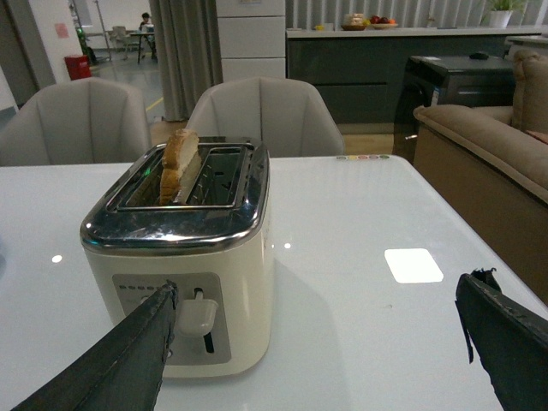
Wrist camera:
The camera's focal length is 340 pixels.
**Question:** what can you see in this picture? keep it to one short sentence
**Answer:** a cream toaster with a slice of bread sits on a white table, with grey chairs, a brown sofa and a kitchen counter behind it.

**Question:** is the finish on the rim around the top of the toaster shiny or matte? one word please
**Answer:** shiny

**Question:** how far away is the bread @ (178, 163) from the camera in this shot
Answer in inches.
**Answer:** 13.1 inches

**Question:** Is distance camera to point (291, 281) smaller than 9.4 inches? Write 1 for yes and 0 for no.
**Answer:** 0

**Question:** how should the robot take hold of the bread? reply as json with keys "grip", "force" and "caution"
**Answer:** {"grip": "pinch the flat faces of the part sticking out of the slot", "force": "gentle", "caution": "lift straight up and avoid touching the metal top, which may be hot"}

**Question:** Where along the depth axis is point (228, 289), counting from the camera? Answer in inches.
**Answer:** 10.5 inches

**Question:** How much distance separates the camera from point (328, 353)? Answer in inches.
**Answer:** 15.0 inches

